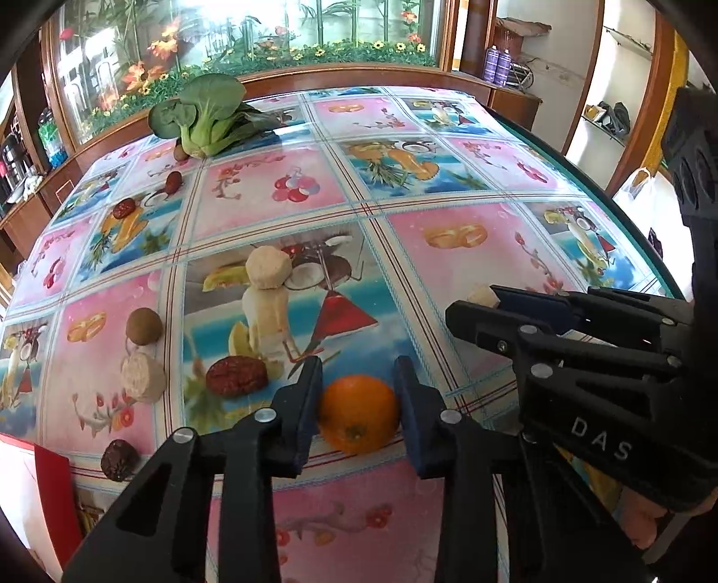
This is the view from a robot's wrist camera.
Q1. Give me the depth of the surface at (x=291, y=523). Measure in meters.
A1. 0.084

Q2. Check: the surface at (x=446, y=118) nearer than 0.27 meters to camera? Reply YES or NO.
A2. NO

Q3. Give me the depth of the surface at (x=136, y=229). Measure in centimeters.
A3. 19.0

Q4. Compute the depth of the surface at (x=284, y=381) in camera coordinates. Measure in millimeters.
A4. 123

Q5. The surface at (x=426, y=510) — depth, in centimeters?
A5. 8.9

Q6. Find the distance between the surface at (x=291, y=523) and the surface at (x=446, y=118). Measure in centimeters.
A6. 49.5

